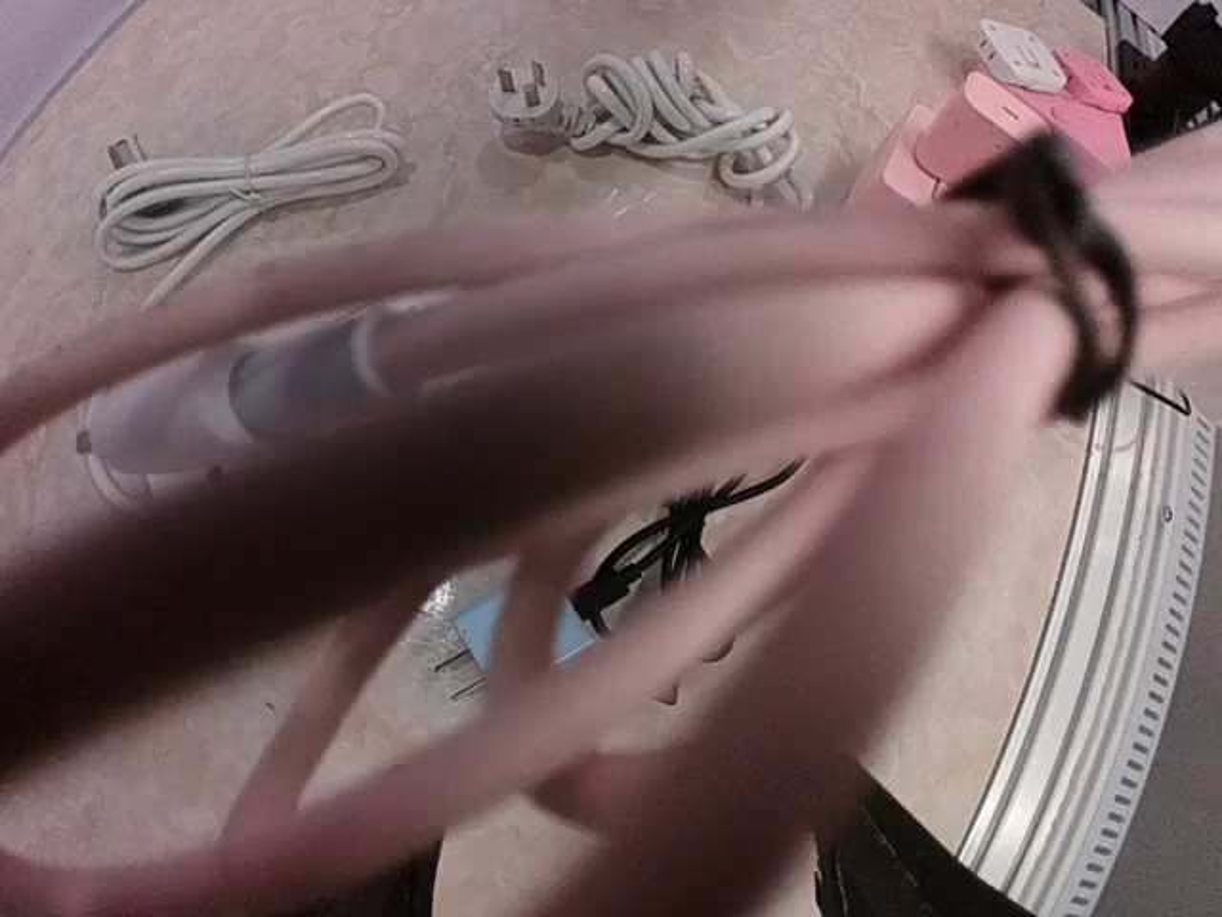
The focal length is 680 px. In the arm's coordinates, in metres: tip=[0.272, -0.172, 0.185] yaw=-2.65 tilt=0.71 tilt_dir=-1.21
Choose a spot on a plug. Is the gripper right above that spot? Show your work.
Plug: at (524, 100)
Spot straight below the gripper: (570, 690)
Error right in the image ≈ -0.025 m
Error up in the image ≈ 0.267 m
Image right, in the arm's axes = (cos(yaw), sin(yaw)) = (cos(-2.65), sin(-2.65)) = (-0.882, -0.472)
Image up, in the arm's axes = (-sin(yaw), cos(yaw)) = (0.472, -0.882)
Move = error right × image right + error up × image up = -0.025 × (-0.882, -0.472) + 0.267 × (0.472, -0.882) = (0.148, -0.224) m
New position = tip + move = (0.272, -0.172) + (0.148, -0.224) = (0.420, -0.396) m
Distance to move = √(0.148² + (-0.224)²) = 0.268 m
Lined up (within 0.02 m)? 0.268 ≥ 0.02, so no
